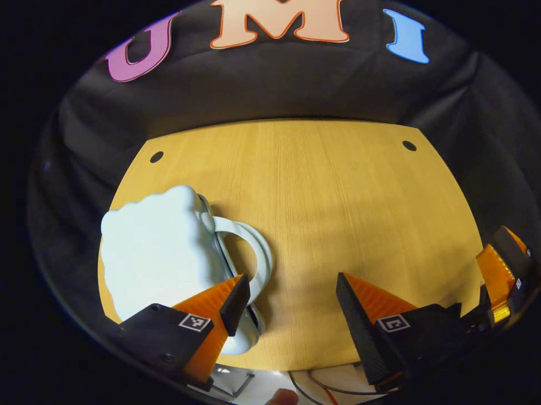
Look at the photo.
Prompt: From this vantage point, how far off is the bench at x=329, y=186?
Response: 40.7 cm.

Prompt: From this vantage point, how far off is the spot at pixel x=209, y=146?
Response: 52.5 cm.

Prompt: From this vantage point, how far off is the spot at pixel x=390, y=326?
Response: 5.4 cm.

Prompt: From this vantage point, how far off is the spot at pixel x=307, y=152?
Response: 47.1 cm.

